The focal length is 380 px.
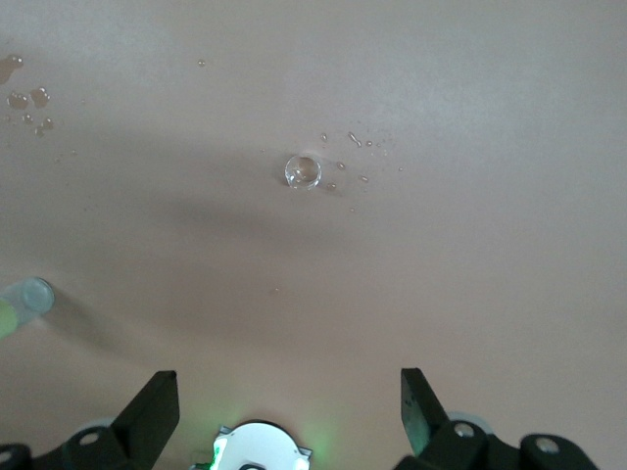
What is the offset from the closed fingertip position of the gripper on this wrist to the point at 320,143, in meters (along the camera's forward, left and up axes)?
(0.415, -0.019, 0.202)

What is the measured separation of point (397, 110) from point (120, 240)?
50.8cm

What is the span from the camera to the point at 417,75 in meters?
0.539

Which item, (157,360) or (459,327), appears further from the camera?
(157,360)

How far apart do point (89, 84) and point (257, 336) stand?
19.53 inches

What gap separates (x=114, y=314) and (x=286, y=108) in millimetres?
492

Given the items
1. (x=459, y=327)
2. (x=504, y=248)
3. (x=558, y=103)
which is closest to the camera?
(x=558, y=103)

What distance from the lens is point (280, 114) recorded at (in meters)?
0.572

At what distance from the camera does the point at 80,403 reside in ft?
2.525

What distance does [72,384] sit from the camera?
2.488 ft

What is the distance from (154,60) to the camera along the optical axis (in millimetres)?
569

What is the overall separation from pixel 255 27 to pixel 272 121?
13.2 cm

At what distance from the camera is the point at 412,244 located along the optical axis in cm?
60.8

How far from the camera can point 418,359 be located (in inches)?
26.18

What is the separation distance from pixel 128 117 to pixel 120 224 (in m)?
0.180

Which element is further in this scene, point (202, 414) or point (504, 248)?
point (202, 414)

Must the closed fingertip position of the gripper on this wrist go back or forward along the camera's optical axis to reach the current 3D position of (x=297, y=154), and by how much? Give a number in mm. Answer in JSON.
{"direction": "forward", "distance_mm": 423}

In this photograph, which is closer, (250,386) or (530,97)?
(530,97)

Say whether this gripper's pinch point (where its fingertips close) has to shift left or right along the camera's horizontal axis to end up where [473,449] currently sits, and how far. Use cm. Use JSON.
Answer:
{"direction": "right", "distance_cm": 5.1}

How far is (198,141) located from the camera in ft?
1.957

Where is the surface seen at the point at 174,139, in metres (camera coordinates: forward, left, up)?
(0.599, 0.223, 0.154)

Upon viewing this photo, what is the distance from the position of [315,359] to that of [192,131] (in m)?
0.443

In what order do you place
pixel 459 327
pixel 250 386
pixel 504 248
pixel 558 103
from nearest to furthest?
pixel 558 103, pixel 504 248, pixel 459 327, pixel 250 386

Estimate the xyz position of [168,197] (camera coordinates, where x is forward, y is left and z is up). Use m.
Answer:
(0.627, 0.245, 0.065)

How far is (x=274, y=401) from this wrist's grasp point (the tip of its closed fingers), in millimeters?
616

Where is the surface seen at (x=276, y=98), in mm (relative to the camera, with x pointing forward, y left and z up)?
(567, 58, 207)

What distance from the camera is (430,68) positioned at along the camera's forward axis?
53.4cm
